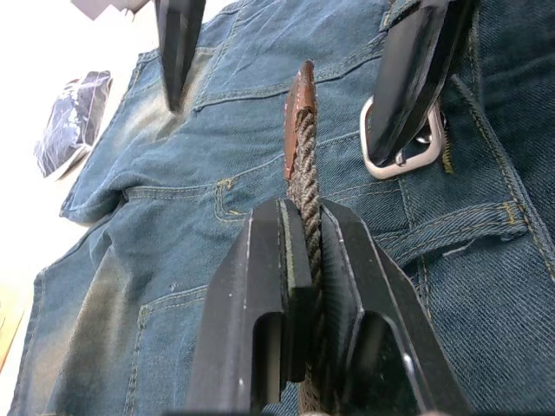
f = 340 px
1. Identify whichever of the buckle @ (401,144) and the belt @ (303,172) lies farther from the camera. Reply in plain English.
That would be the buckle.
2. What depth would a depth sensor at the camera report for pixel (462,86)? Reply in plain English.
Maybe 14.7 cm.
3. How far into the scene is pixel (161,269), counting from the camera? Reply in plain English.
It's about 25.3 cm away.
